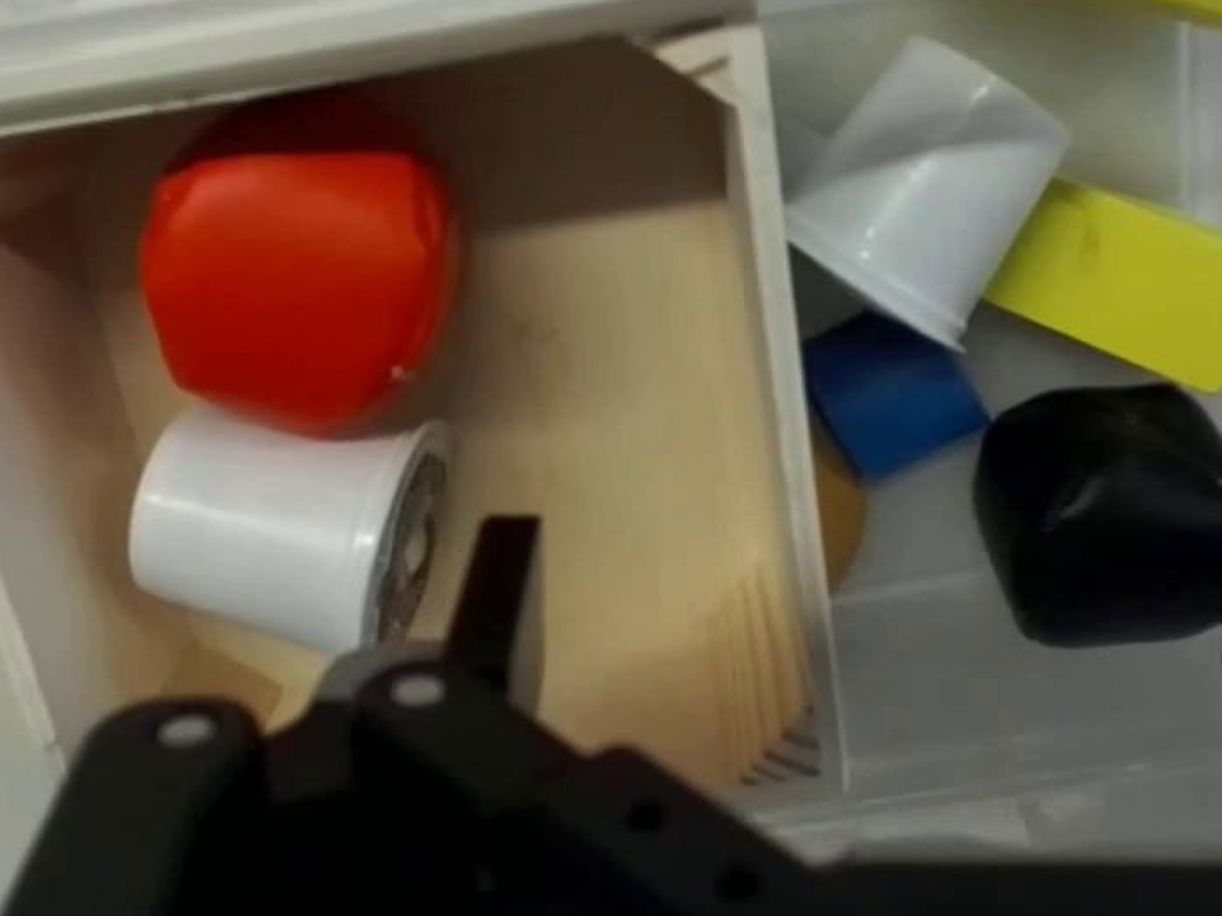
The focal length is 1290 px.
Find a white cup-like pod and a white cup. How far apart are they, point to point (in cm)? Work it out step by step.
White cup-like pod: pixel (261, 526), depth ≈ 21.9 cm
White cup: pixel (929, 183), depth ≈ 23.2 cm
Offset across the image ≈ 13.1 cm
Depth offset = 23.2 - 21.9 = 1.3 cm
Total distance = √(offset across the image² + depth offset²) = √(13.1² + 1.3²) = 13.2 cm
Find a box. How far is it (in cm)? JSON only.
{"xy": [625, 394], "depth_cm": 25.2}
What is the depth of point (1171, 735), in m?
0.336
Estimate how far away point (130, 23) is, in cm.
17.4
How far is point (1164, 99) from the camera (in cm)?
26.8
